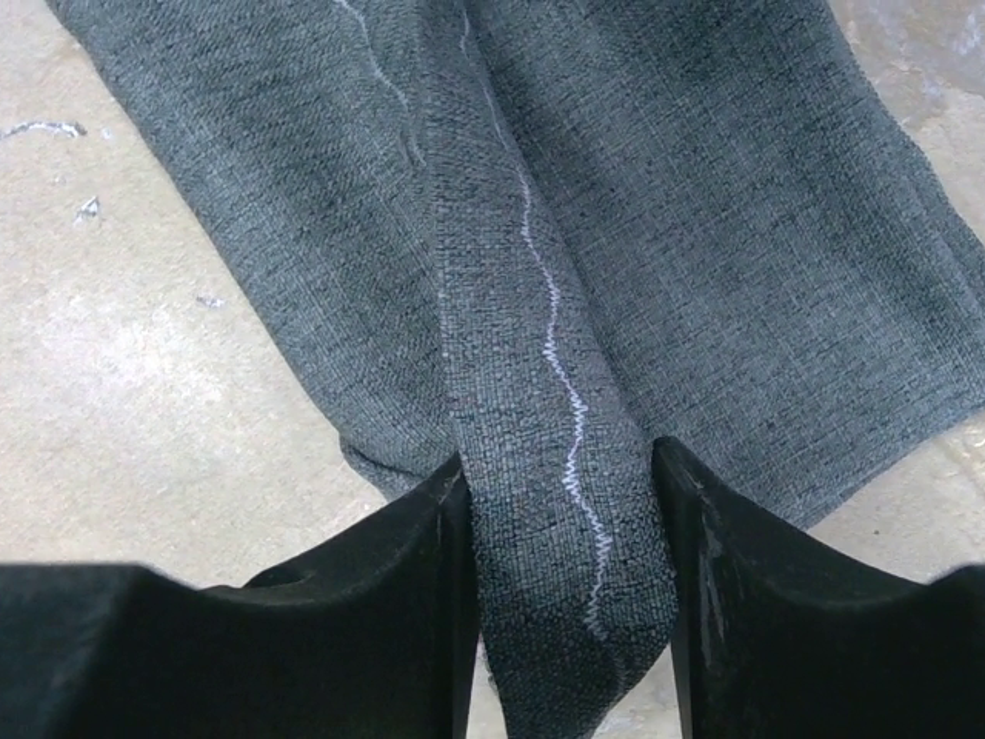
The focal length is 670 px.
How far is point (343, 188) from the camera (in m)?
0.155
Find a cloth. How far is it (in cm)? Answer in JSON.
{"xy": [584, 224], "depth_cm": 16.3}
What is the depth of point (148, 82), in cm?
14.7
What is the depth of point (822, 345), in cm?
16.4
